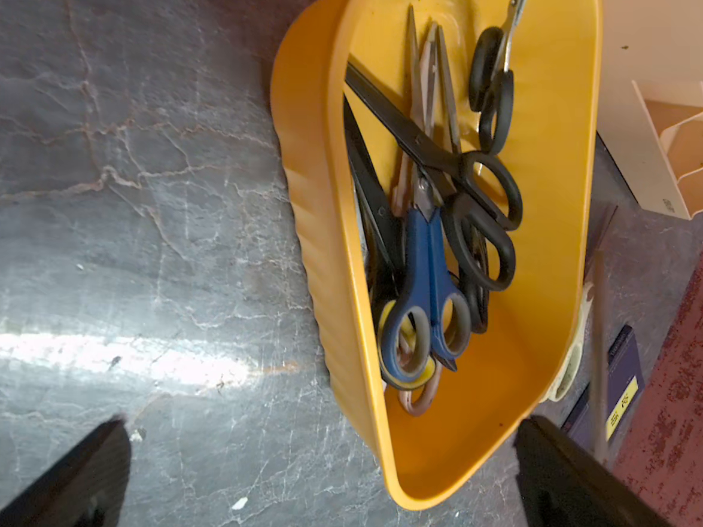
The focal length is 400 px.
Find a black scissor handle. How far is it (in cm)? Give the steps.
Pixel: (464, 216)
Opposite edges: (462, 193), (498, 291)
Size in the image = sqrt((498 - 462)^2 + (291 - 193)^2) = 104 px
Actual size ≈ 5.7 cm
Depth = focal length * actual size / size in the image = 400 * 5.7 / 104 = 21.9 cm
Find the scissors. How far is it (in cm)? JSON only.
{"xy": [492, 76], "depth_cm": 20.2}
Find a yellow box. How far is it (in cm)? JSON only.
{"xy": [500, 368], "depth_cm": 26.8}
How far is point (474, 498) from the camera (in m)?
0.387
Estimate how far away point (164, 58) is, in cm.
15.0
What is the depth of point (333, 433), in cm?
25.0
